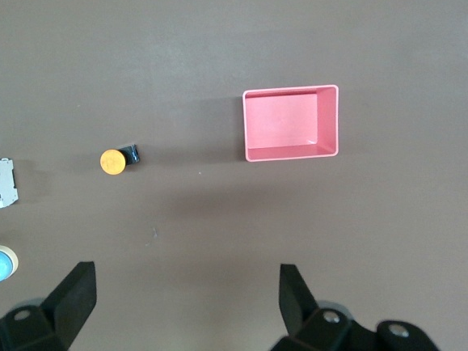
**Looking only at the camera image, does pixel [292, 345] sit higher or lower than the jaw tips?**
lower

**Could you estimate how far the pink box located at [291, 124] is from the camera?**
548mm

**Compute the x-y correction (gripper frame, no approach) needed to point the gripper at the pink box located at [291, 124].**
right 155mm; up 74mm

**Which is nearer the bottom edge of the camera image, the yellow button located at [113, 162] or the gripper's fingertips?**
the gripper's fingertips

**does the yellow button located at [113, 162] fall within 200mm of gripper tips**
no

